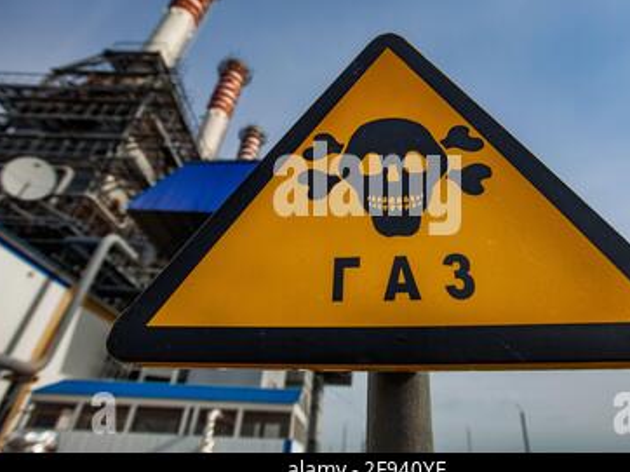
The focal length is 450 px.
Input: Could you estimate how far the spot at pixel (573, 338) is from the camera? Don't use digits.
Output: thirty-four centimetres
Input: Estimate the distance from the camera to the yellow triangular warning sign. Don't use digits.
Output: thirty-nine centimetres
Input: What's the depth to the gray metal pole seen at (399, 413)? Don't use digits.
Output: thirty-seven centimetres
Input: What is the Euclidean distance between the yellow triangular warning sign seen at (408, 249) and the gray metal pole seen at (399, 413)? Don't use digits.
Output: fourteen centimetres
Input: The spot at pixel (531, 256) or the spot at pixel (378, 82): which one is farther away from the camera?
Output: the spot at pixel (378, 82)
Input: Looking at this photo, what's the depth of the spot at pixel (502, 157)? Don't use digits.
Output: forty-three centimetres
